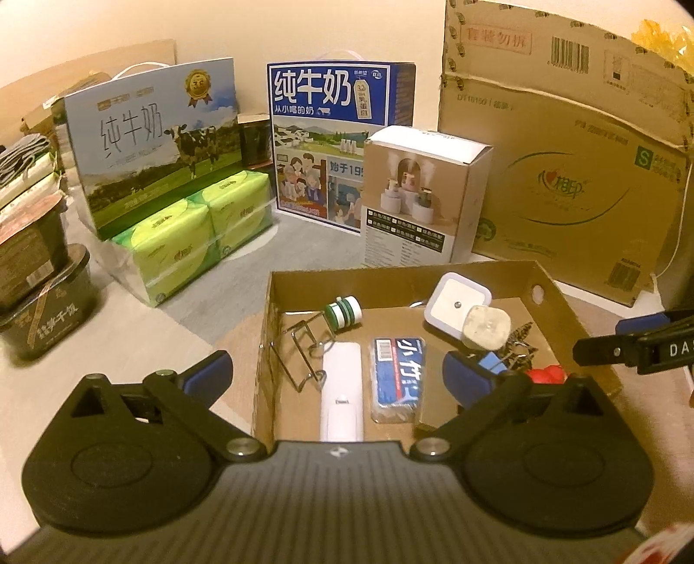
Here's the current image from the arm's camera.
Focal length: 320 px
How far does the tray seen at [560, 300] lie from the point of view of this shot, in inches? About 12.4 in.
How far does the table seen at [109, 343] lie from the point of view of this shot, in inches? About 13.1 in.
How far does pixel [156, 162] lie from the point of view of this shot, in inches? About 14.7 in.
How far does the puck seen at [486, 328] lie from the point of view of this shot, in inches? About 11.8 in.
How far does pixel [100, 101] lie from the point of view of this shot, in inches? About 10.4 in.
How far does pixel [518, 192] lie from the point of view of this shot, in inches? About 16.0 in.
